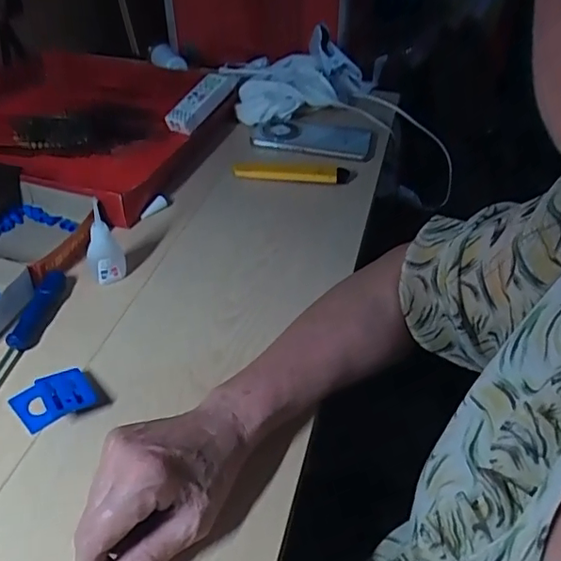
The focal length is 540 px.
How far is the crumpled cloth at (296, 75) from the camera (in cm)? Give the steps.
Opposite edges: (244, 124), (343, 52)
Physical size ≈ 20.7 cm
Apparent size = sqrt((343 - 244)^2 + (124 - 52)^2) = 122 px
Distance from the camera = focal length * physical size / apparent size = 540 * 20.7 / 122 = 91.6 cm
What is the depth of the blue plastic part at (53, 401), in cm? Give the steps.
Opposite edges: (16, 415), (91, 381)
Physical size ≈ 6.4 cm
Apparent size = sqrt((91 - 16)^2 + (415 - 381)^2) = 82 px
Distance from the camera = focal length * physical size / apparent size = 540 * 6.4 / 82 = 42.1 cm
